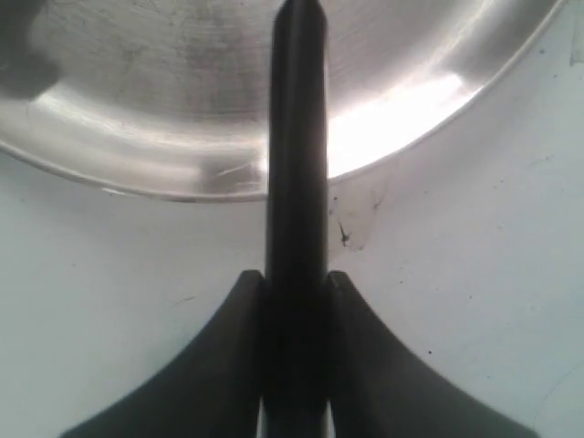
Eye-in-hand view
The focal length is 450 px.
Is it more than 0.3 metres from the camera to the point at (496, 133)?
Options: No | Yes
No
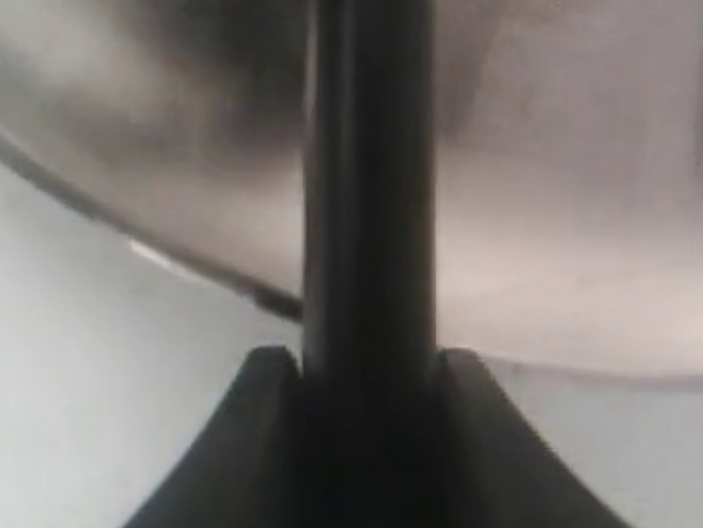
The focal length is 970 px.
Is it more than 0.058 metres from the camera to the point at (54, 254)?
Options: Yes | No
Yes
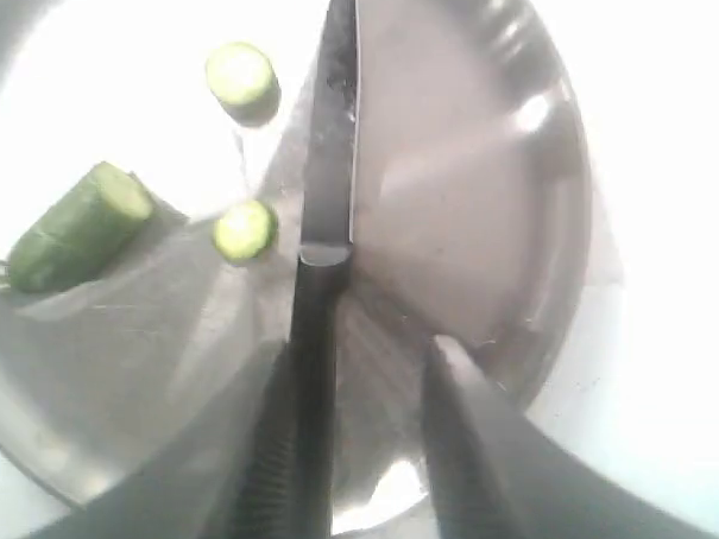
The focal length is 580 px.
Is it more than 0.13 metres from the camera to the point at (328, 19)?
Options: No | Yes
Yes
